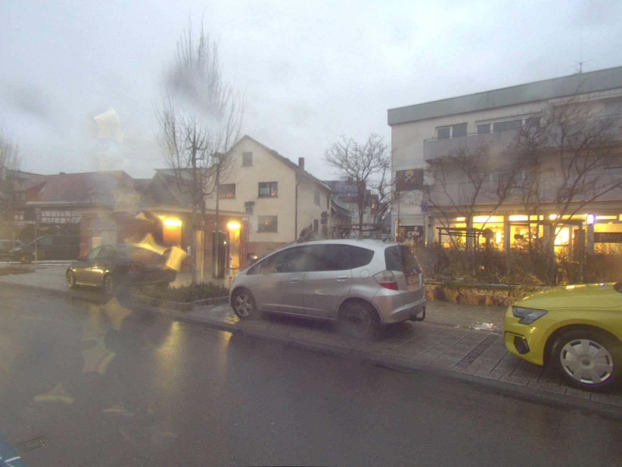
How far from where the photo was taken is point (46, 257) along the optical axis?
79.5 feet

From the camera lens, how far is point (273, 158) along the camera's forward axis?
31031 millimetres

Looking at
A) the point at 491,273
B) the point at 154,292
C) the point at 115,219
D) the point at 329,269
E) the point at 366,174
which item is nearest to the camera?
the point at 329,269

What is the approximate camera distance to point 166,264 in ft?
35.3

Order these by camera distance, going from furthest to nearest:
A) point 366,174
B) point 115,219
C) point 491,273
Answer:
point 115,219 → point 366,174 → point 491,273

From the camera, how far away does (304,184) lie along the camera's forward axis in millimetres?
32891

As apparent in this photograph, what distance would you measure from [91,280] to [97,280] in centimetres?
23

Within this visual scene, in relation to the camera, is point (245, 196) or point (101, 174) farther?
point (101, 174)

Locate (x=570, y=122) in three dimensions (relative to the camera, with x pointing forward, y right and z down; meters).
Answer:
(8.35, 5.35, -2.24)

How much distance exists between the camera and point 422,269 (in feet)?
20.8

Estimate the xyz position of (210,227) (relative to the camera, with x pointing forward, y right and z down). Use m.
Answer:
(19.05, -5.03, -0.30)

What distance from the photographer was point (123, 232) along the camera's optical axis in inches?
701

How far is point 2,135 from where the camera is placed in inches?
693

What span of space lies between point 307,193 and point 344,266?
26.6 m

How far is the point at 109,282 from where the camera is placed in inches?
410

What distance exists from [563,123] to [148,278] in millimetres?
10572

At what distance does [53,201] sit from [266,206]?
35.2 meters

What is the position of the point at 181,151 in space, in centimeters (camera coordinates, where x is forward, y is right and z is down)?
(995, -339, -209)

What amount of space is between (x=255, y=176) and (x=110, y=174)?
29.7 m

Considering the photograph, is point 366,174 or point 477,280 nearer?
point 477,280

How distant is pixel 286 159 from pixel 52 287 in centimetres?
2689

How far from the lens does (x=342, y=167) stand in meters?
12.1

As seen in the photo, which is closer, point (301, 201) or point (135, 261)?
point (135, 261)
